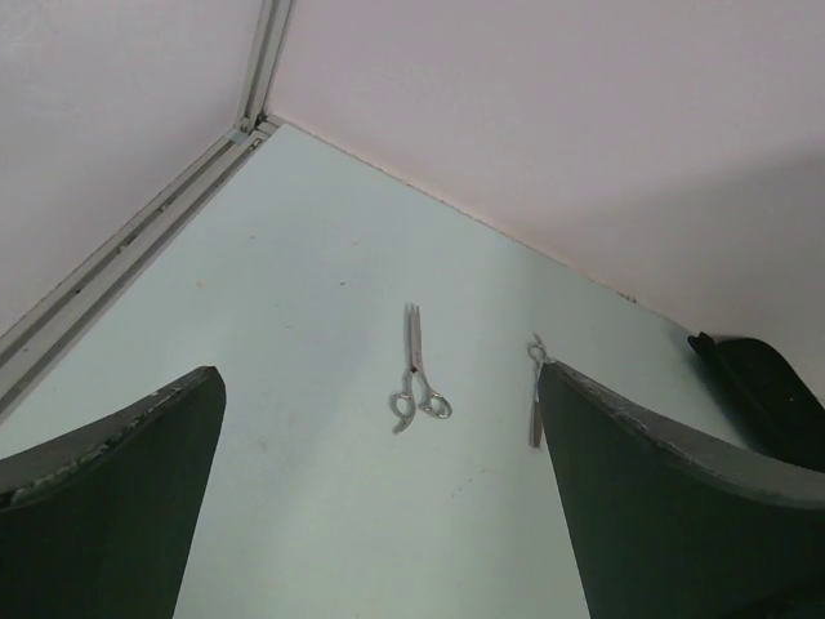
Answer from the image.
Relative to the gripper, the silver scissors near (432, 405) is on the right.
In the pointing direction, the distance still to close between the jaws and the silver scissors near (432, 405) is 7.8 inches.
